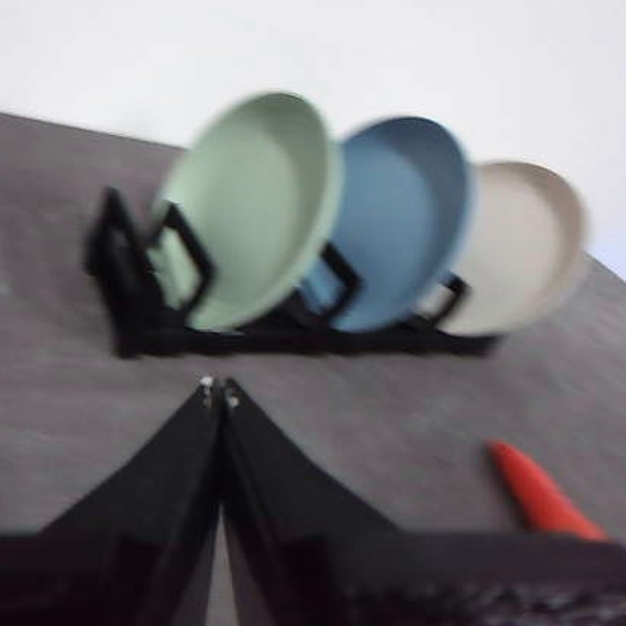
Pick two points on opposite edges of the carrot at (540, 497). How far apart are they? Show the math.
Real size ≈ 3.4 cm
Opposite edges: (524, 513), (555, 483)
Size in pixels = √((555 - 524)² + (513 - 483)²) = 43 px
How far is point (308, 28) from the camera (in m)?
0.860
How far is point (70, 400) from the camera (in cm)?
45.2
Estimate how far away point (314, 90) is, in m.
0.922
